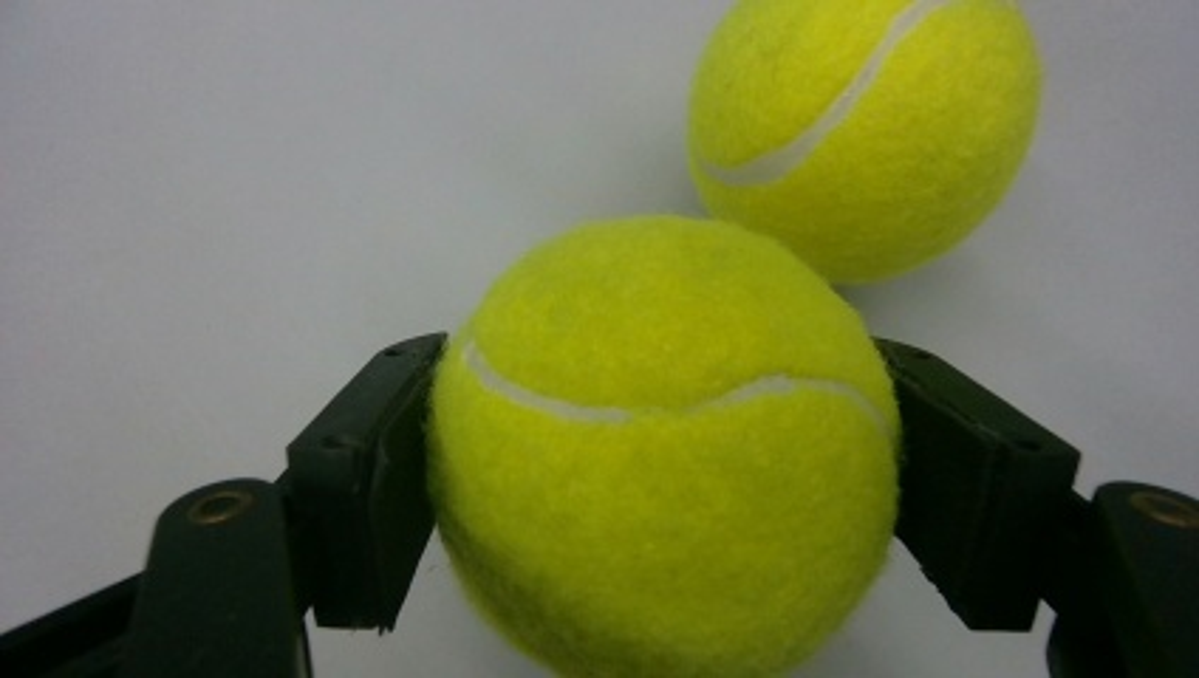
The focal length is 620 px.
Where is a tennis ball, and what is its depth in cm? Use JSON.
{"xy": [663, 425], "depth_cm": 6.2}
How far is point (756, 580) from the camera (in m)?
0.063
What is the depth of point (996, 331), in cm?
14.8
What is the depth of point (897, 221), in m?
0.107
